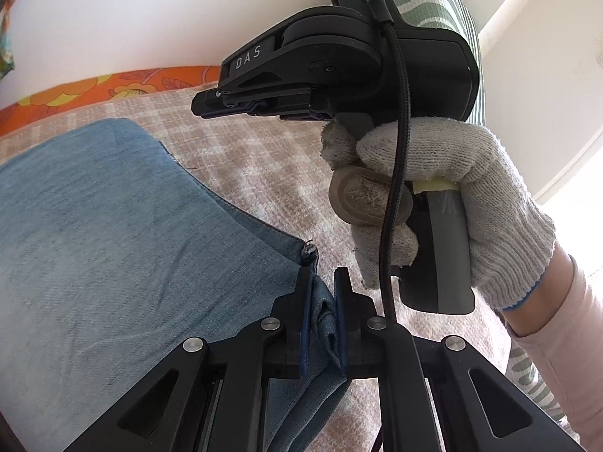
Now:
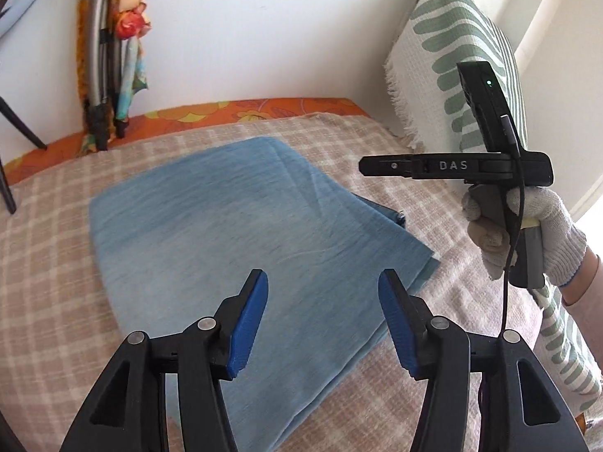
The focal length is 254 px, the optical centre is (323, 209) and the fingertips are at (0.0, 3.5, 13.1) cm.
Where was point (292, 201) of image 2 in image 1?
[111, 230]
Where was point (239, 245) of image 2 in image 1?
[32, 316]
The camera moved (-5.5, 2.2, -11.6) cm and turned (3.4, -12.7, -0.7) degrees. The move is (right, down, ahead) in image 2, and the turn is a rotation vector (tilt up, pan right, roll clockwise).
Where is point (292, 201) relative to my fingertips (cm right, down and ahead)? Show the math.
Same point in image 1: (111, 230)
Lens distortion: too large to triangulate
Depth ≈ 22.8 cm
Right of the camera = (x − centre x) × depth ÷ focal length = (292 − 323) × 22.8 ÷ 254 = -2.8 cm
Down from the camera = (y − centre y) × depth ÷ focal length = (201 − 209) × 22.8 ÷ 254 = -0.7 cm
From the fingertips = (right, down, depth) − fingertips = (-2.8, -0.7, 22.8) − (0.0, 3.5, 13.1) = (-2.8, -4.2, 9.7) cm
Would the fingertips close on that exact spot? no
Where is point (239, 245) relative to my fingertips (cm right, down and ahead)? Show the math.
Same point in image 1: (32, 316)
Lens distortion: too large to triangulate
Depth ≈ 18.5 cm
Right of the camera ≈ -6.4 cm
Down from the camera ≈ 2.8 cm
From the fingertips = (right, down, depth) − fingertips = (-6.4, 2.8, 18.5) − (0.0, 3.5, 13.1) = (-6.4, -0.7, 5.4) cm
Would the fingertips close on that exact spot? no
